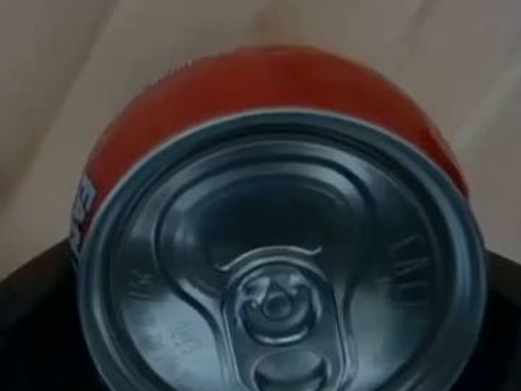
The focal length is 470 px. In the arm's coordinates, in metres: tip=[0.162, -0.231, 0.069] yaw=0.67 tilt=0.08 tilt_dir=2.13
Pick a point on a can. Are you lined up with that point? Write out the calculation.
Can: pixel (278, 248)
Where the gripper would land: (242, 243)
Offset right in the image ≈ 0.001 m
Offset up in the image ≈ 0.020 m
Image right, in the arm's axes = (cos(yaw), sin(yaw)) = (cos(0.67), sin(0.67)) = (0.784, 0.621)
Image up, in the arm's axes = (-sin(yaw), cos(yaw)) = (-0.621, 0.784)
Move = offset right × image right + offset up × image up = 0.001 × (0.784, 0.621) + 0.020 × (-0.621, 0.784) = (-0.012, 0.016) m
Target = tip + move = (0.162, -0.231) + (-0.012, 0.016) = (0.150, -0.215) m
Length of the move = √((-0.012)² + 0.016²) = 0.02000 m
Lined up (within 0.02 m)? 0.02000 ≥ 0.02, so no
